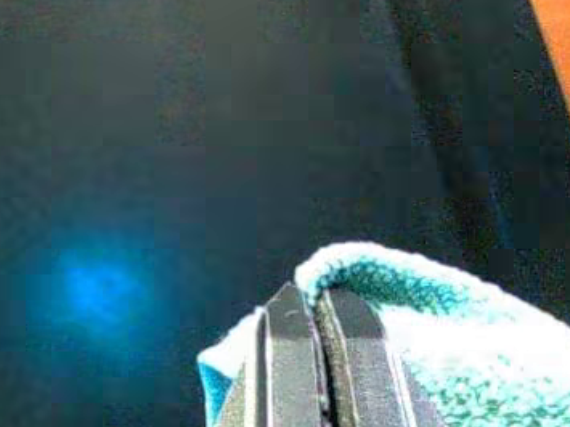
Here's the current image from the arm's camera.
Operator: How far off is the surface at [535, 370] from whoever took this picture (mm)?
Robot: 95 millimeters
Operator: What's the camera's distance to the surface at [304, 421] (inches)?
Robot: 3.0 inches
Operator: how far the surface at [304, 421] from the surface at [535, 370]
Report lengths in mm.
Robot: 39 millimeters
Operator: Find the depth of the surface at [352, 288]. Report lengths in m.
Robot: 0.114 meters
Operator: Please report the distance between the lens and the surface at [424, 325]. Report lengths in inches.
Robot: 4.2 inches
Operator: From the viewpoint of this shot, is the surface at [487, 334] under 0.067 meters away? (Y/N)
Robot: N
